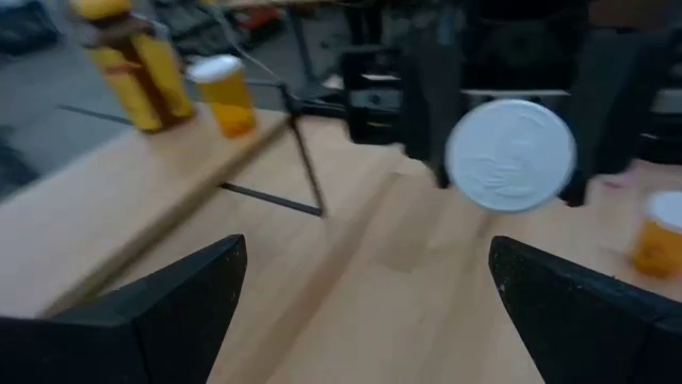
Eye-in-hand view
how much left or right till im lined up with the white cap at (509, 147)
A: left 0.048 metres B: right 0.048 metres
B
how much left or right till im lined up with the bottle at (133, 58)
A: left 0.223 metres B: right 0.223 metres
A
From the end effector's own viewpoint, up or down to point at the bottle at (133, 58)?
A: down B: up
B
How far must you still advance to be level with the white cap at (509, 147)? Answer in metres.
0.022 metres
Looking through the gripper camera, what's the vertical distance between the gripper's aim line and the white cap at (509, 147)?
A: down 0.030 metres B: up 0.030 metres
B
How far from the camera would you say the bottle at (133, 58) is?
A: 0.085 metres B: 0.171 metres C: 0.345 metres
C
